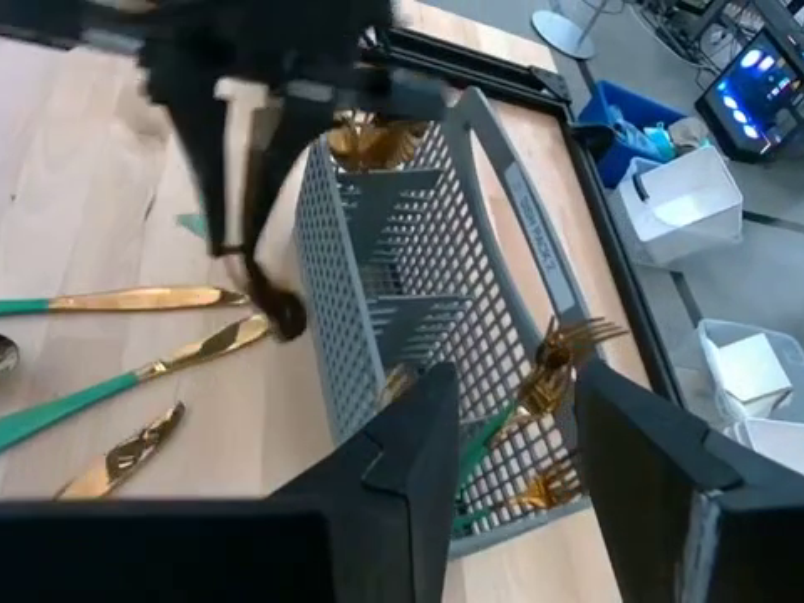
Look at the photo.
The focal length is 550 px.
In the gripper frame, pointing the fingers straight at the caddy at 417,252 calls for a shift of 51 mm to the left and 70 mm down.
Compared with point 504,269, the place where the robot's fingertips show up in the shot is lower.
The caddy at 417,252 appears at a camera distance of 457 mm.
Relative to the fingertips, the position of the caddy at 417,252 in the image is higher.
